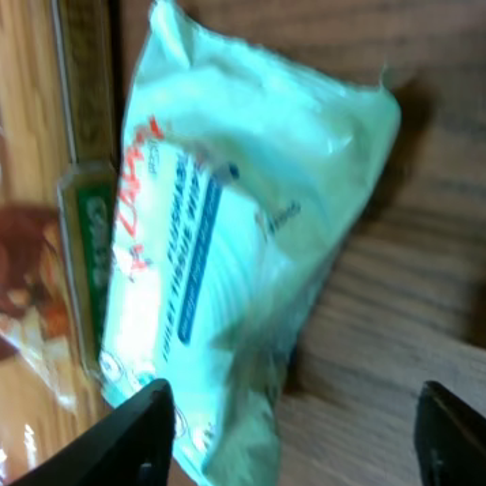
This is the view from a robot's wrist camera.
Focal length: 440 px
the teal packet sideways distance from gripper (centimetres) ... 0.8 to the left
depth at the teal packet (centimetres) ... 10.1
